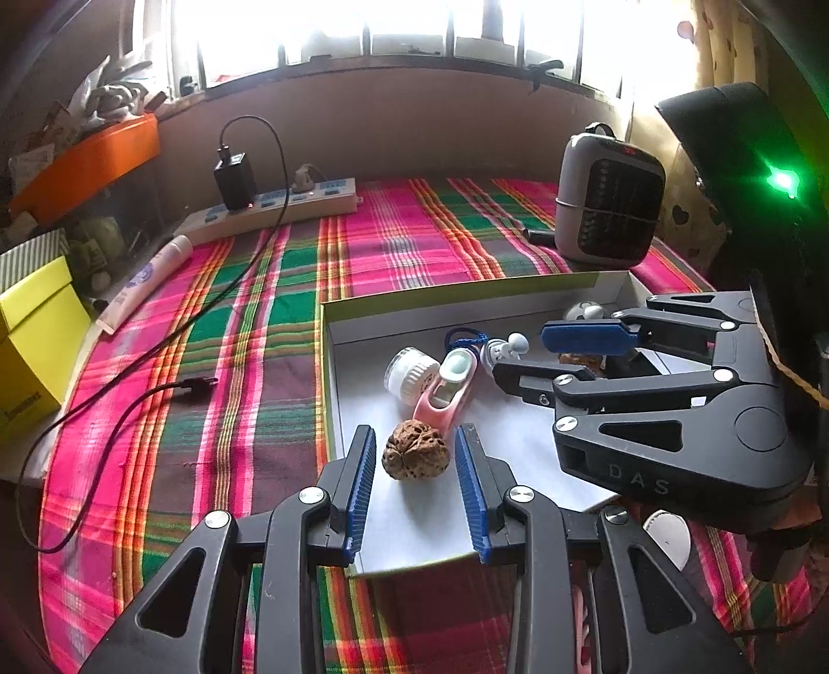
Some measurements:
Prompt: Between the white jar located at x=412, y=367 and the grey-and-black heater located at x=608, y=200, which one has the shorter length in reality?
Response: the white jar

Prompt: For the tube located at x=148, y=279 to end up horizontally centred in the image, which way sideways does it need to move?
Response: right

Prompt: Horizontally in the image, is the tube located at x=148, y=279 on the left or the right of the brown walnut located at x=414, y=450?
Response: left

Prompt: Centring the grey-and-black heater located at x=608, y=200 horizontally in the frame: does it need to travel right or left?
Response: left

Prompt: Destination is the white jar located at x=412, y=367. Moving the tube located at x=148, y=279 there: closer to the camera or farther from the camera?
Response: closer

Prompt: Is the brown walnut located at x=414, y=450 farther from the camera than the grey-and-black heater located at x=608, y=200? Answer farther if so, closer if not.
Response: closer

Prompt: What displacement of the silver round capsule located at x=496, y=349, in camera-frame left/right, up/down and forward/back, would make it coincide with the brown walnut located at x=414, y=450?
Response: left 0.046 m, then down 0.041 m, then back 0.054 m

